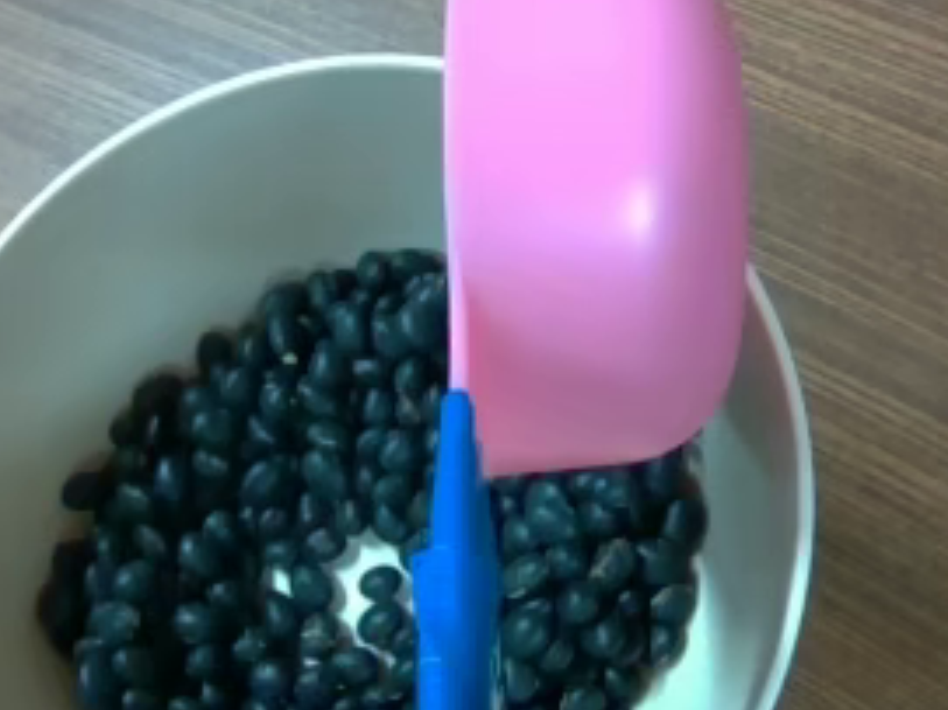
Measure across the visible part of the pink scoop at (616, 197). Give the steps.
Actual size ≈ 3.5 cm
Opposite edges: (449, 197), (746, 197)
Apparent size = 746 - 449 = 297 px
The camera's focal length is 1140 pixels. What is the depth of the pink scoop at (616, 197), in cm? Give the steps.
Distance = focal length × actual size / apparent size = 1140 × 3.5 / 297 = 13.4 cm
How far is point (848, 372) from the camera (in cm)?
27.4
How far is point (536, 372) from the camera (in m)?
0.135
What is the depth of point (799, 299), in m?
0.281
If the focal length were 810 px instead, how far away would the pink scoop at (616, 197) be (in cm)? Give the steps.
Distance = focal length × actual size / apparent size = 810 × 3.5 / 297 = 9.5 cm
